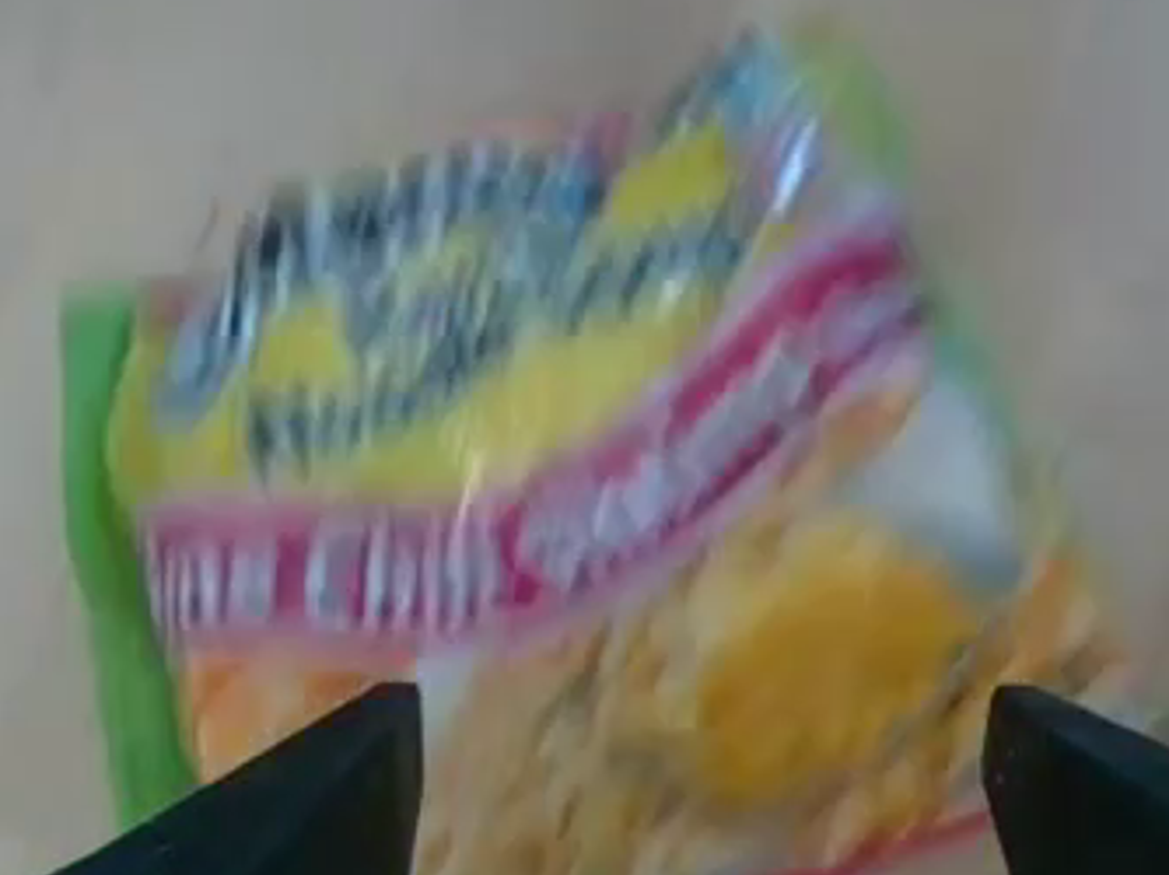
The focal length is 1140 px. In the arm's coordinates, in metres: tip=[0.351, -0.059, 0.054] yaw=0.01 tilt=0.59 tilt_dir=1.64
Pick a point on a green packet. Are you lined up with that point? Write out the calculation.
Green packet: at (589, 589)
Going straight down, the gripper lands at: (688, 743)
Offset right in the image ~ -0.012 m
Offset up in the image ~ 0.018 m
Image right, in the arm's axes = (cos(yaw), sin(yaw)) = (cos(0.01), sin(0.01)) = (1.000, 0.010)
Image up, in the arm's axes = (-sin(yaw), cos(yaw)) = (-0.010, 1.000)
Move = offset right * image right + offset up * image up = -0.012 * (1.000, 0.010) + 0.018 * (-0.010, 1.000) = (-0.012, 0.018) m
Target = tip + move = (0.351, -0.059) + (-0.012, 0.018) = (0.339, -0.041) m
Length of the move = sqrt((-0.012)**2 + 0.018**2) = 0.022 m
Lined up (within 0.02 m)? 0.022 >= 0.02, so no
